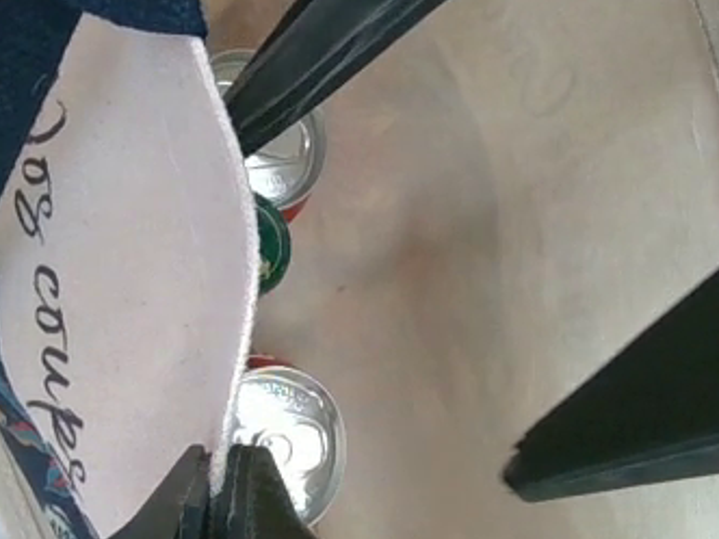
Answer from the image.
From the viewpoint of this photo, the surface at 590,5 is 247 mm away.
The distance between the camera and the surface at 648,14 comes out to 240 mm.
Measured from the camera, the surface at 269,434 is 262 mm away.
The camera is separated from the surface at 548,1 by 253 mm.
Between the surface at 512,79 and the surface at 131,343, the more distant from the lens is the surface at 512,79.
